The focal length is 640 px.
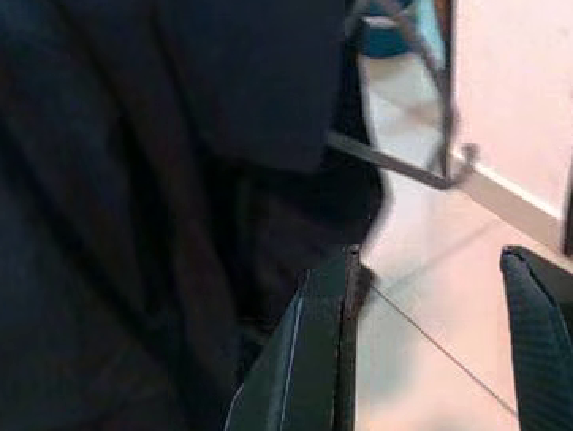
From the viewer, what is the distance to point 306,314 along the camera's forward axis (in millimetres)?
86

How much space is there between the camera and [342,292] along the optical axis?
91 mm

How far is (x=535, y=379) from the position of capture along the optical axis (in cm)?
8.5

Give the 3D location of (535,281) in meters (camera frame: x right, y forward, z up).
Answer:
(0.037, 0.091, -0.010)

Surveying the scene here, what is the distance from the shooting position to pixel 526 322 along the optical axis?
0.091 meters

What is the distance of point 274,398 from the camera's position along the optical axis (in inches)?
2.99

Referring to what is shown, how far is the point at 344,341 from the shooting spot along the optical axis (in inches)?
3.24

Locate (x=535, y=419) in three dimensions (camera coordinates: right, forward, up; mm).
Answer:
(34, 84, -27)

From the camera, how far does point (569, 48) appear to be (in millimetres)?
927

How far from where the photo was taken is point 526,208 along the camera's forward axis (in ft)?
3.773

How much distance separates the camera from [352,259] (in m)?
0.103
